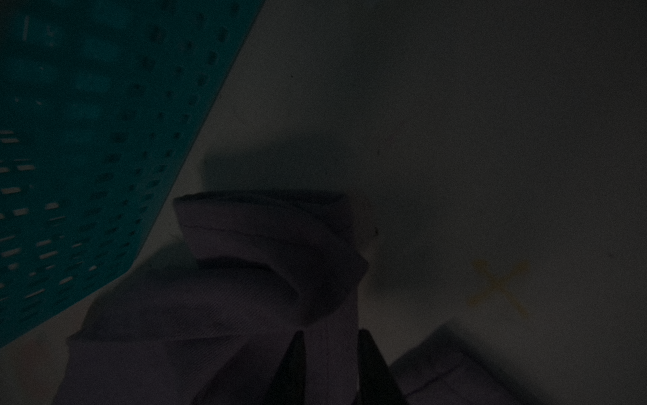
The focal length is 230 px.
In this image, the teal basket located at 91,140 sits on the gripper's left.
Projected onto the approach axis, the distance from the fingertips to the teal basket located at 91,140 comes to 2.9 cm.
